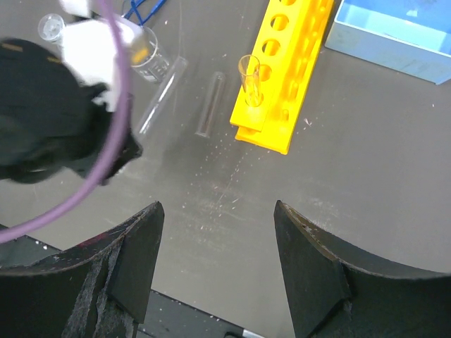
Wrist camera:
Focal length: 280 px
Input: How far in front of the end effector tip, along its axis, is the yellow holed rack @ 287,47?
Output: 23.3 cm.
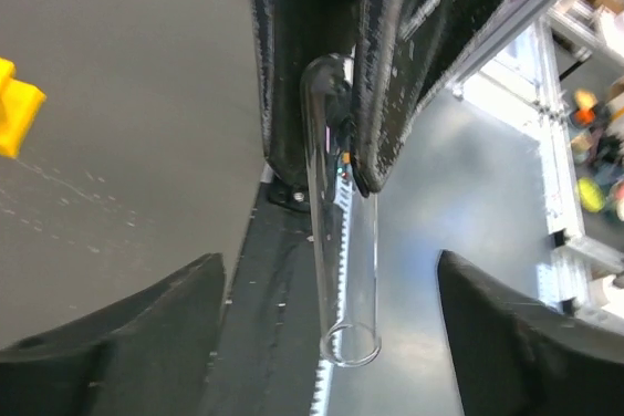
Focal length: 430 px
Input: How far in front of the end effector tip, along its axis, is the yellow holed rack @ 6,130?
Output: 22.6 cm.
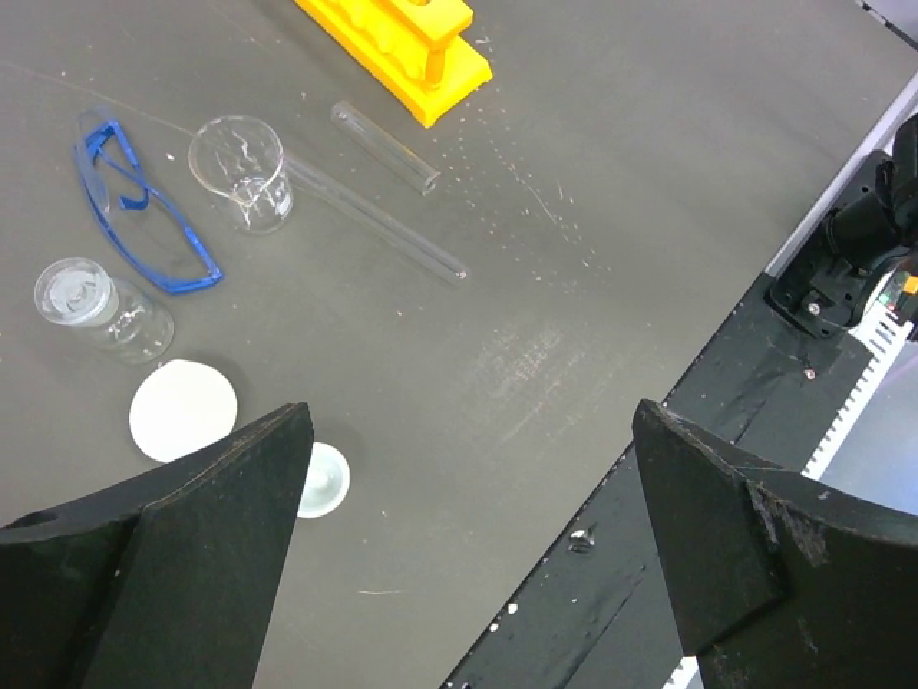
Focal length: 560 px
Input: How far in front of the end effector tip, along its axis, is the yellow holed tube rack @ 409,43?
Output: 36.1 cm.
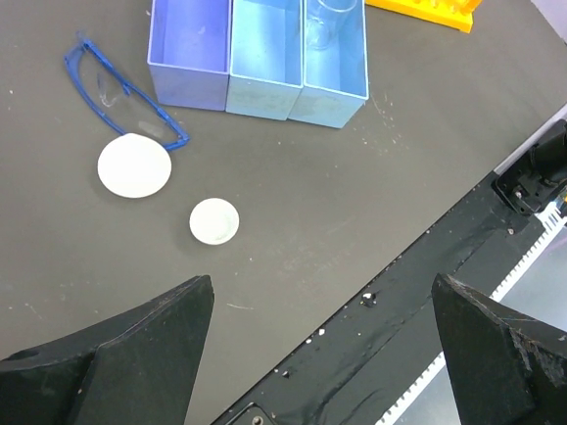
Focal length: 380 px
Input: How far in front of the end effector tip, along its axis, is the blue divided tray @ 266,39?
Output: 40.8 cm.
